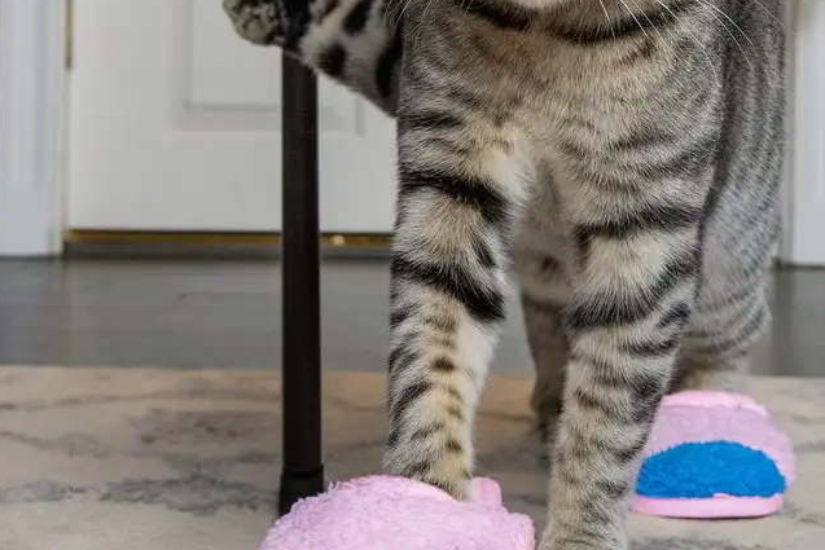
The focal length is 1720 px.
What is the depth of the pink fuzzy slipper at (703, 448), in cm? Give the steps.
Edge pixels: (641, 462), (794, 462)
Actual size across the line of sight ≈ 12.4 cm
Size in pixels = 794 − 641 = 153 px
Depth = focal length × actual size / size in pixels = 1720 × 12.4 / 153 = 139.4 cm
